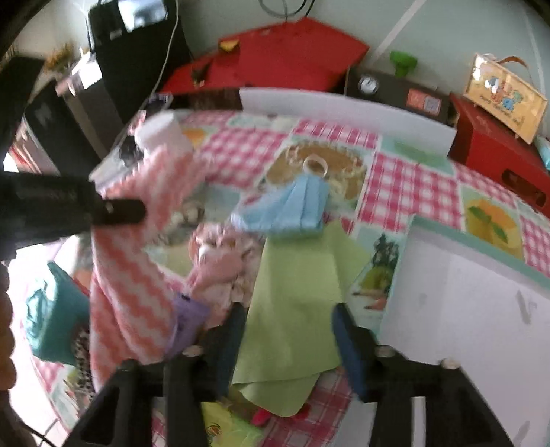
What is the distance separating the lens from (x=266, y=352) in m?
0.129

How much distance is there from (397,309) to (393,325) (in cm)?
1.4

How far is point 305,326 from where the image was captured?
140 mm

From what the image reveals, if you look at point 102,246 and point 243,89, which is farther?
point 243,89

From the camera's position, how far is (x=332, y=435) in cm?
10.5

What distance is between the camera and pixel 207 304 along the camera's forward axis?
0.531ft

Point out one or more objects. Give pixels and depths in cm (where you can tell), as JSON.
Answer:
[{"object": "flat green cloth", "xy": [297, 294], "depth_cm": 15.4}, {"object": "white tray", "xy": [479, 320]}, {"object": "white bottle", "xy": [160, 132], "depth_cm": 19.3}]

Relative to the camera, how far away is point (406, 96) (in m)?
0.282

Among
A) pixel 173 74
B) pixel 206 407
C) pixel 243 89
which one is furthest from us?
pixel 173 74

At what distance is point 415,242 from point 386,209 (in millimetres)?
49

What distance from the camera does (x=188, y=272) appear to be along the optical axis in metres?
0.205

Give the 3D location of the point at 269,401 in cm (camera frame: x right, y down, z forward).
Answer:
(-0.5, 10.5, 10.6)

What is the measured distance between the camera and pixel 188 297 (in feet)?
0.539

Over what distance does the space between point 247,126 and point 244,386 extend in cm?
34.8

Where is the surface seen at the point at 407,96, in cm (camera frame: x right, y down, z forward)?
(20.6, -21.2, 28.1)

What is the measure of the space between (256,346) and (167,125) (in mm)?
212

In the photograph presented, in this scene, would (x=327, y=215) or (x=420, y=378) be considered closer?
(x=420, y=378)

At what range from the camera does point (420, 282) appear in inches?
6.47
